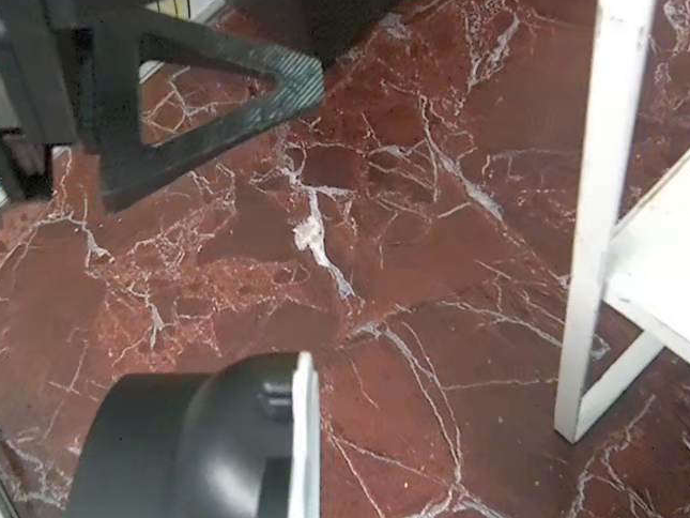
Is pixel (677, 63) less than 1000 mm out from the lens?
Yes
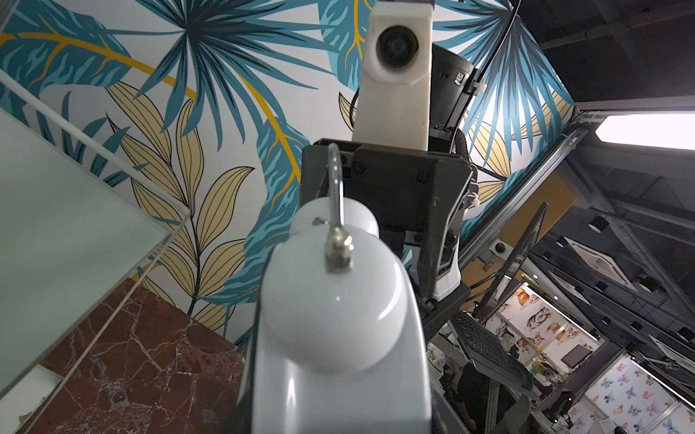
Is pixel (241, 42) less than 1000 mm out from the lens?
Yes
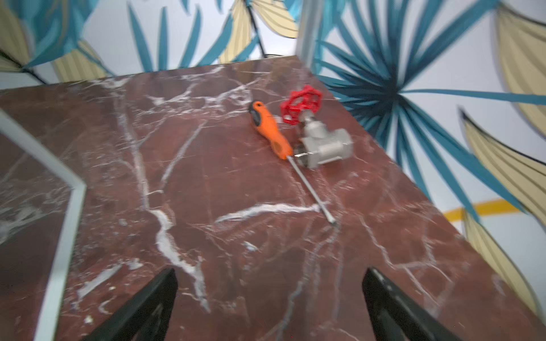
Is pixel (345, 263) less than 500 mm out from the lens?
Yes
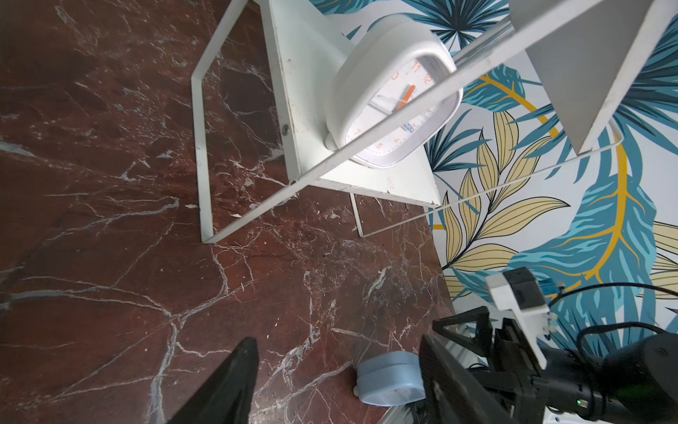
Is pixel (492, 330) less than 700 mm out from the lens?
Yes
